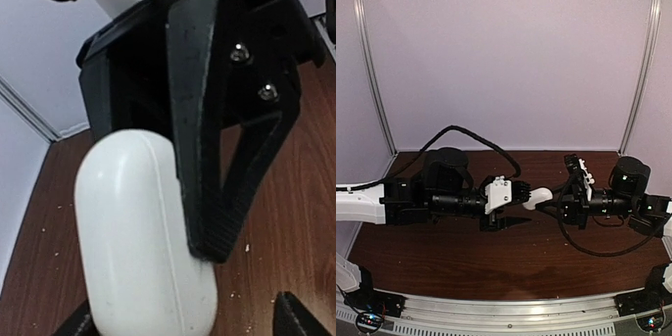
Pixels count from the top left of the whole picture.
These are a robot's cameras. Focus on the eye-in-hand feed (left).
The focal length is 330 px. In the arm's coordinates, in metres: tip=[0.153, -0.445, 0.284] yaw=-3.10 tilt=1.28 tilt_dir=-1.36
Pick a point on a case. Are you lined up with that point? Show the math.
Case: pixel (146, 255)
Going straight down, the gripper lands at: (192, 309)
Error right in the picture ≈ 0.005 m (measured parallel to the ground, though from here the point appears left of the landing spot)
Error up in the picture ≈ 0.004 m
Picture right, in the arm's axes = (cos(yaw), sin(yaw)) = (cos(-3.10), sin(-3.10)) = (-0.999, -0.042)
Picture up, in the arm's axes = (-sin(yaw), cos(yaw)) = (0.042, -0.999)
Move = error right × picture right + error up × picture up = 0.005 × (-0.999, -0.042) + 0.004 × (0.042, -0.999) = (-0.005, -0.004) m
Target = tip + move = (0.153, -0.445) + (-0.005, -0.004) = (0.148, -0.449) m
Distance to move = √((-0.005)² + (-0.004)²) = 0.006 m
Lined up (within 0.02 m)? 0.006 < 0.02, so yes
